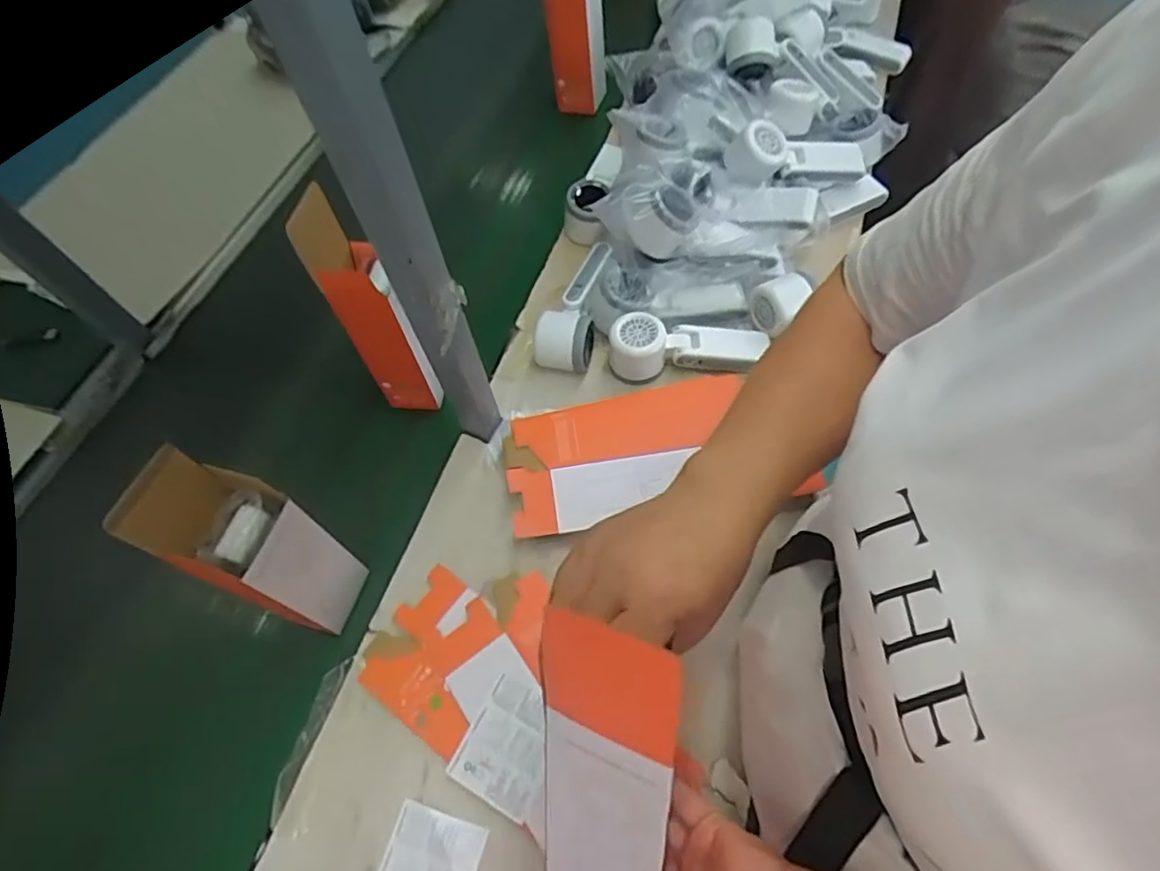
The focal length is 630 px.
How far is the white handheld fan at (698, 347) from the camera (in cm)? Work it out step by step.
Edges: (609, 347), (768, 347)
True size ≈ 16.4 cm
Size in pixels = 768 - 609 = 159 px
Depth = focal length · true size / size in pixels = 630 · 16.4 / 159 = 65.0 cm
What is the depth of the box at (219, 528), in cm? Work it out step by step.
Edges: (133, 480), (359, 595)
True size ≈ 19.1 cm
Size in pixels = √((359 - 133)² + (595 - 480)²) = 254 px
Depth = focal length · true size / size in pixels = 630 · 19.1 / 254 = 47.4 cm
